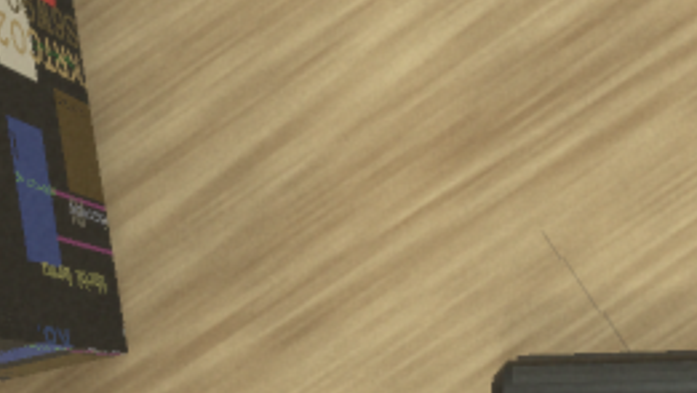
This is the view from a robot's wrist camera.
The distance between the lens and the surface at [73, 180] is 31.9 centimetres.
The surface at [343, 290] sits 31.5 centimetres from the camera.
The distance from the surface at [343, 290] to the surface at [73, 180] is 6.6 centimetres.
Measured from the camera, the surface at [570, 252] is 30.2 centimetres away.
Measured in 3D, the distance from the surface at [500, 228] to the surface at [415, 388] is 4.1 centimetres.
